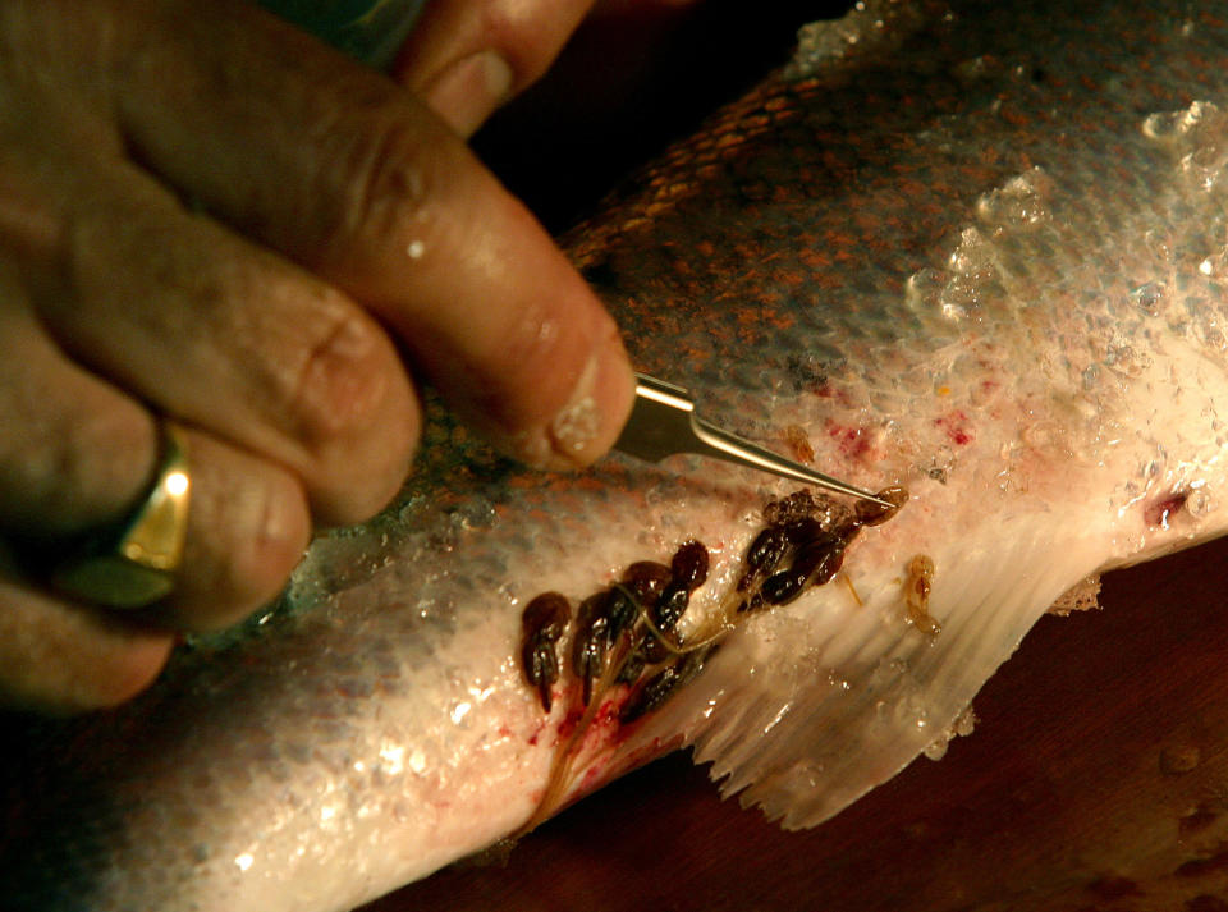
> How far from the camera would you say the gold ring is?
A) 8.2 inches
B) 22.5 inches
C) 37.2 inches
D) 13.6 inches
A
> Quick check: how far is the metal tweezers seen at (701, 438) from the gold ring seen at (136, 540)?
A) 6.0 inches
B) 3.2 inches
B
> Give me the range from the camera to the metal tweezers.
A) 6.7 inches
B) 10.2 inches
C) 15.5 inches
B
